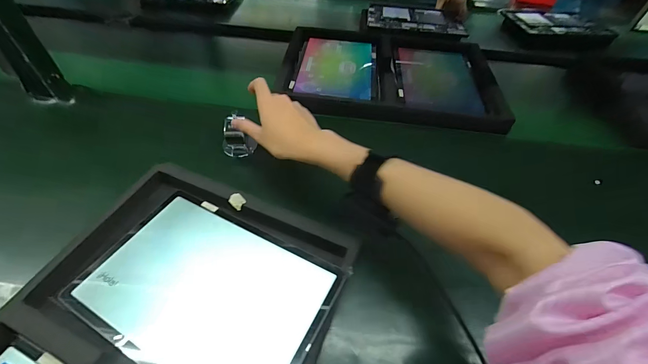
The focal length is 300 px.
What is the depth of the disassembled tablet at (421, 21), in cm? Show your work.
Edges: (361, 17), (466, 28)
Actual span ≈ 30.2 cm
Apparent span = √((466 - 361)² + (28 - 17)²) = 106 px
Distance from the camera = focal length · actual span / apparent span = 300 · 30.2 / 106 = 85.5 cm
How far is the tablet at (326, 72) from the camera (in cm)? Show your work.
Edges: (297, 64), (374, 72)
Actual span ≈ 16.8 cm
Apparent span = √((374 - 297)² + (72 - 64)²) = 77 px
Distance from the camera = focal length · actual span / apparent span = 300 · 16.8 / 77 = 65.5 cm
